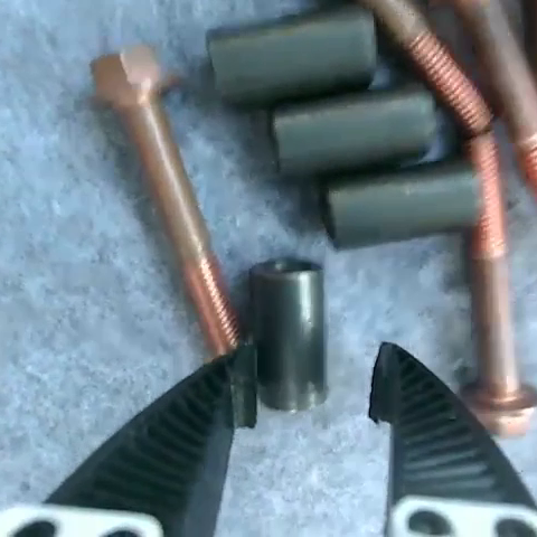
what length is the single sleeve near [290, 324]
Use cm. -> approximately 3.6 cm
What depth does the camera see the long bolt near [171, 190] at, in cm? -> approximately 11.0 cm
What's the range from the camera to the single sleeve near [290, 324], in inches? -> approximately 4.6 in
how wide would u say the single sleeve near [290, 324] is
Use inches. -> approximately 0.8 in
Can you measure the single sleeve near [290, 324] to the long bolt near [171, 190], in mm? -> approximately 40 mm
